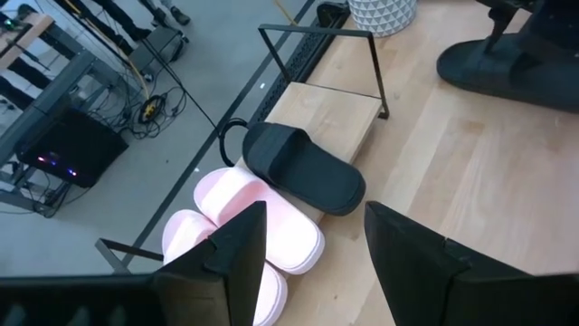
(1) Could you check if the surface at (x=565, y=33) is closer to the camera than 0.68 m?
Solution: Yes.
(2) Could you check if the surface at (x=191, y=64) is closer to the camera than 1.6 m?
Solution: No.
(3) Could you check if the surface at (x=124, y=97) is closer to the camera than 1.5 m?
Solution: No.
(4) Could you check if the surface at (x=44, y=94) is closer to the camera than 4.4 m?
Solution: Yes.
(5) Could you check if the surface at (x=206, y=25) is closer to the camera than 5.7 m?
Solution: Yes.
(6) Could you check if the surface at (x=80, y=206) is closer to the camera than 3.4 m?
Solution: Yes.
